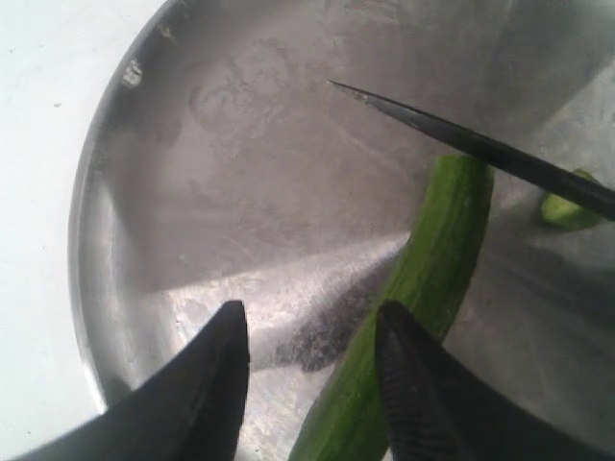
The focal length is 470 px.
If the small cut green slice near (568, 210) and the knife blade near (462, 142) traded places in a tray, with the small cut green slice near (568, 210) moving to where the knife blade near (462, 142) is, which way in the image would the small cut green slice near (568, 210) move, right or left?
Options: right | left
left
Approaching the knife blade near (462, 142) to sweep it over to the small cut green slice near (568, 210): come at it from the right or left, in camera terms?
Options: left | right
left
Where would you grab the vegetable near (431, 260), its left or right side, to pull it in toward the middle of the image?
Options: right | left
left
